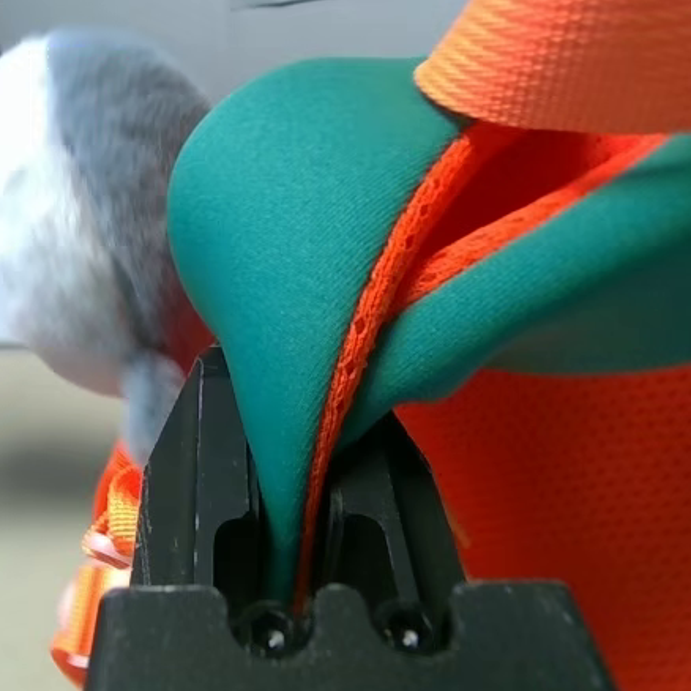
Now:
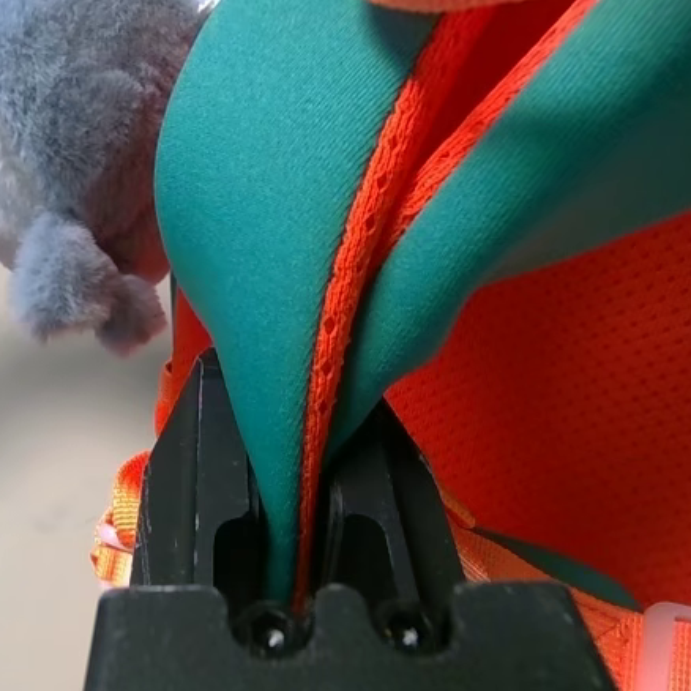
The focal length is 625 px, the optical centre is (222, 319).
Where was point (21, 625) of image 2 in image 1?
out of view
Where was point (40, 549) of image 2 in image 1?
out of view
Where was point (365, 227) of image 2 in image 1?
moved
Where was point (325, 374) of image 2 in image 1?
moved
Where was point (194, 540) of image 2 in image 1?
on the gripper
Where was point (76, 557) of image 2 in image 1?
out of view
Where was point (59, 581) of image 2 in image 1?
out of view
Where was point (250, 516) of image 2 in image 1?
on the gripper
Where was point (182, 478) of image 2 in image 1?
on the gripper
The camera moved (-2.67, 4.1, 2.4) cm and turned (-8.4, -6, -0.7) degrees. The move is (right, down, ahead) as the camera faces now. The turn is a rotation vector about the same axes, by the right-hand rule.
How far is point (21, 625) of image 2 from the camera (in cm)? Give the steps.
In image 1: out of view, so can't triangulate
Depth ≈ 26.1 cm
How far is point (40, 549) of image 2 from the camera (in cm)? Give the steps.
In image 1: out of view, so can't triangulate
Depth ≈ 29.3 cm
